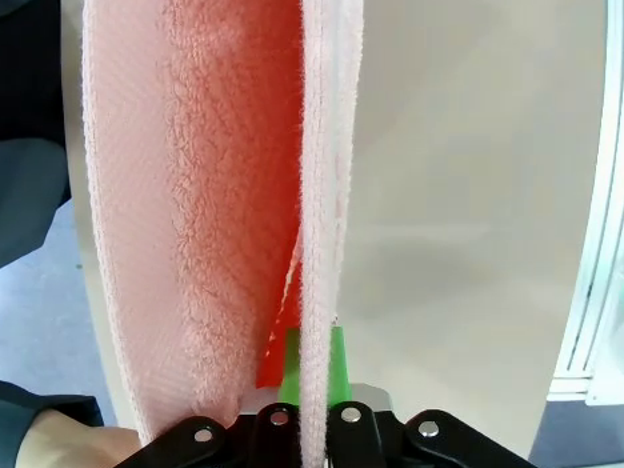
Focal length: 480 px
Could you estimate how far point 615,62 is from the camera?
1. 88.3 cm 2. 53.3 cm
2
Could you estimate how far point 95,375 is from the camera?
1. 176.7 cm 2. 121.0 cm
1
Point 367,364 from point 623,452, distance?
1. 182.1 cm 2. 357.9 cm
1
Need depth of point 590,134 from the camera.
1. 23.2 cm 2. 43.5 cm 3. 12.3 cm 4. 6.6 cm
2
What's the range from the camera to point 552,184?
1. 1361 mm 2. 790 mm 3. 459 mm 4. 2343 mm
3
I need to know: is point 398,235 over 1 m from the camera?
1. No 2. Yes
1
